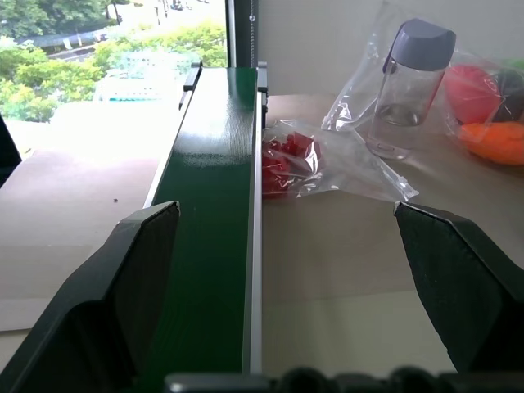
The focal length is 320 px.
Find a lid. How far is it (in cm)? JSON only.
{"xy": [422, 45], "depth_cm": 33.4}
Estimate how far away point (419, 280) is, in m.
0.088
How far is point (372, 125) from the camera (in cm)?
41.5
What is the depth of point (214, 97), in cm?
37.6
